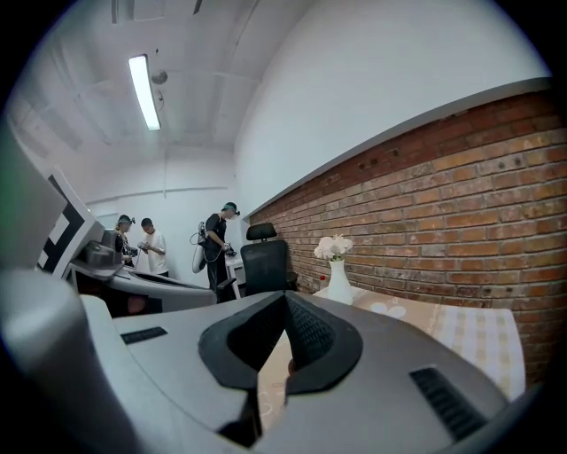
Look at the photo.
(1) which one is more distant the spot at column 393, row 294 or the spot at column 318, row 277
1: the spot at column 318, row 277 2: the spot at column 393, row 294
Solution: 1
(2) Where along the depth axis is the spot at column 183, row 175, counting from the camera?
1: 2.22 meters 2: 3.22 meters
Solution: 1
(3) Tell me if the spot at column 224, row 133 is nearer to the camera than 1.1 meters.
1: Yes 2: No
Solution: 2
